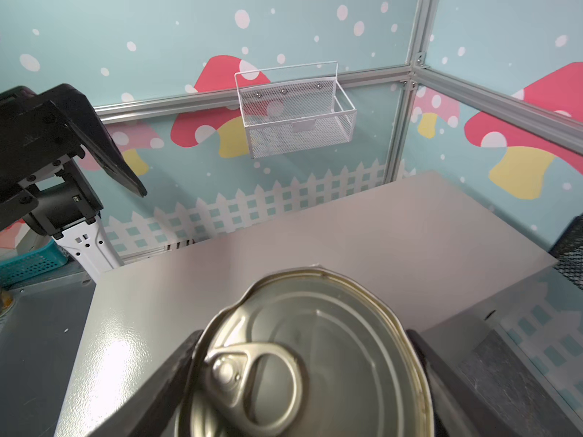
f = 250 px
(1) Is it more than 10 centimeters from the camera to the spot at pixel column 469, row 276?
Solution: yes
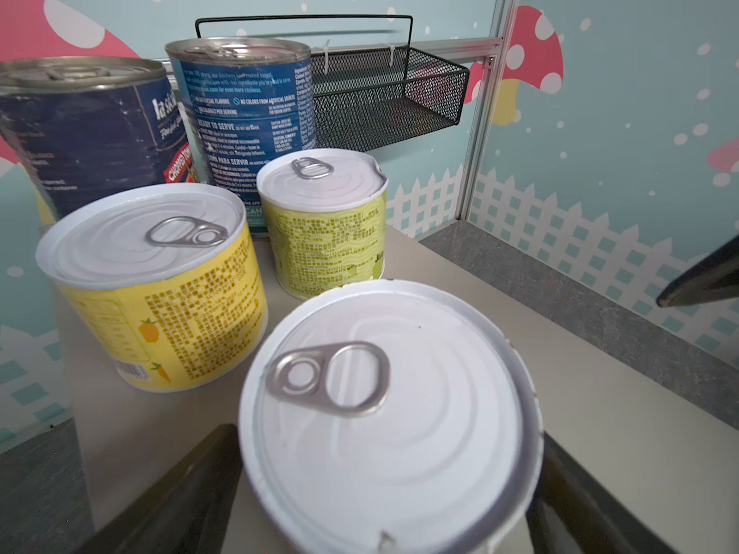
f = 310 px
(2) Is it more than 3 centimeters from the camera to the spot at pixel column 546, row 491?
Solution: yes
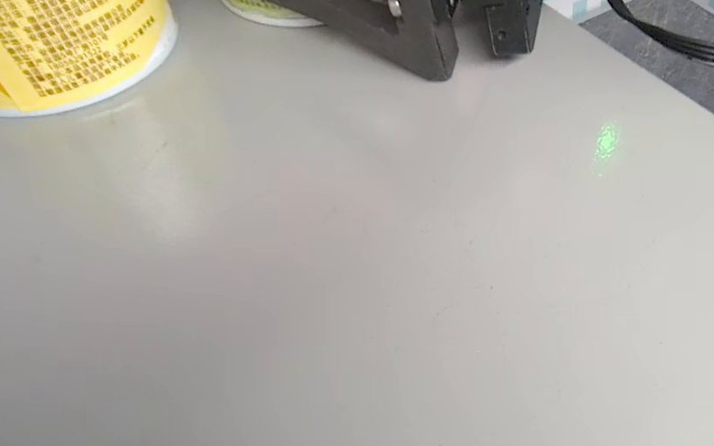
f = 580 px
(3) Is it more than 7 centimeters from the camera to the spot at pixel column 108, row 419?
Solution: yes
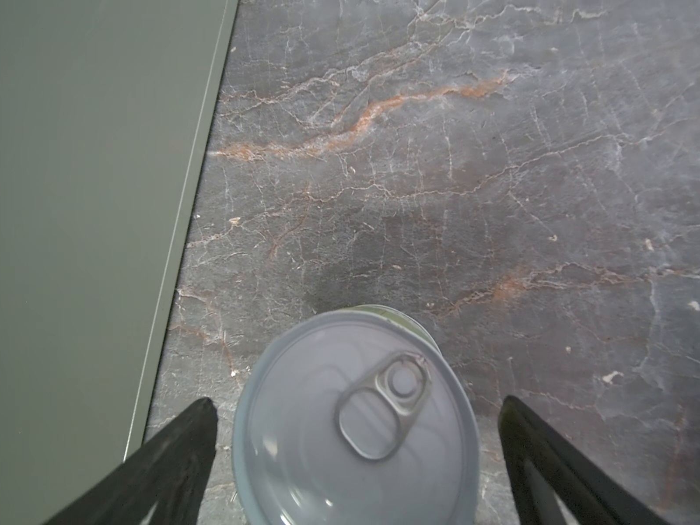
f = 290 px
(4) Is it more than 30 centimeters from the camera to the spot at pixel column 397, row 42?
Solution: no
